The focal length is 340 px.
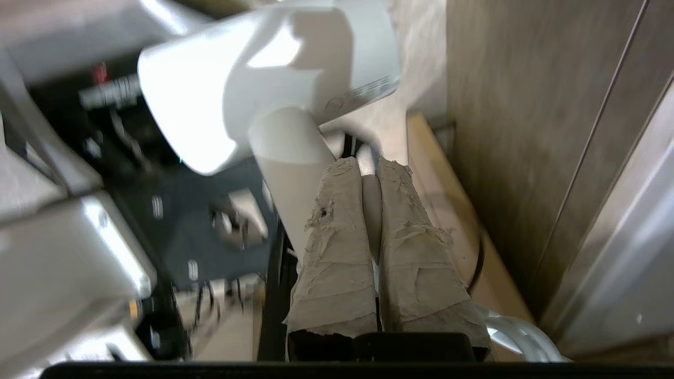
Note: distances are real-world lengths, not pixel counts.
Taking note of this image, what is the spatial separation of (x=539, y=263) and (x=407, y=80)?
0.57m

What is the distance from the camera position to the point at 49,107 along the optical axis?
604 millimetres

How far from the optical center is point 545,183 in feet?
1.87

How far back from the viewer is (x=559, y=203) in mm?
542

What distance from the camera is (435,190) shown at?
0.88m

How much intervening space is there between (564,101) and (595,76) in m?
0.07

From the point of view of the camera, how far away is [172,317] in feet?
1.47

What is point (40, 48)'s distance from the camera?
53.4 cm

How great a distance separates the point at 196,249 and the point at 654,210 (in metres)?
0.58

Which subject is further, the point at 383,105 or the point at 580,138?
the point at 383,105

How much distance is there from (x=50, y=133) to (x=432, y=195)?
84.3 cm

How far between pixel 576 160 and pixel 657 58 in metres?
0.18

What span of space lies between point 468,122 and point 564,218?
1.326 feet

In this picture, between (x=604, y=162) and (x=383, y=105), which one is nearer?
(x=604, y=162)

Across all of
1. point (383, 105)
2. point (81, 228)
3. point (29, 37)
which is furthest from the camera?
point (383, 105)

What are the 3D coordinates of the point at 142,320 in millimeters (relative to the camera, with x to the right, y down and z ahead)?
(-253, 168, 426)

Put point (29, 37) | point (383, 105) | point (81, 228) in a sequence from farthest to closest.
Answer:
1. point (383, 105)
2. point (29, 37)
3. point (81, 228)

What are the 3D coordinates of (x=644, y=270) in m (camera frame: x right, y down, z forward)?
(0.458, 0.122, 0.501)

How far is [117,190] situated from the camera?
1.252 ft

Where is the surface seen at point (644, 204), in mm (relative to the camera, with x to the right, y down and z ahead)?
(394, 20, 431)

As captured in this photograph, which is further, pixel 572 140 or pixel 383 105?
pixel 383 105

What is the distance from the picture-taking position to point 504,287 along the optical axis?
621mm

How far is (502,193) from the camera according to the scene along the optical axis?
0.78m
